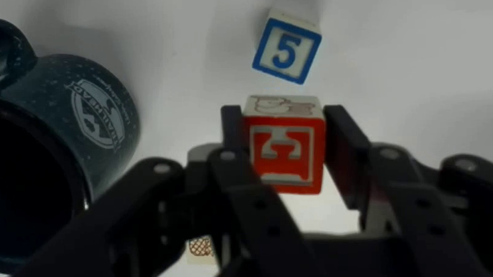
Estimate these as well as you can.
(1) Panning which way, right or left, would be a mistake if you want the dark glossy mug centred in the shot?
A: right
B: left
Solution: A
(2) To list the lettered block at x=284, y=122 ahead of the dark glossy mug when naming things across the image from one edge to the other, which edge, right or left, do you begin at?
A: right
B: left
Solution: A
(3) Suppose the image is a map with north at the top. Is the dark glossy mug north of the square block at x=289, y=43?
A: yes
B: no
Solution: B
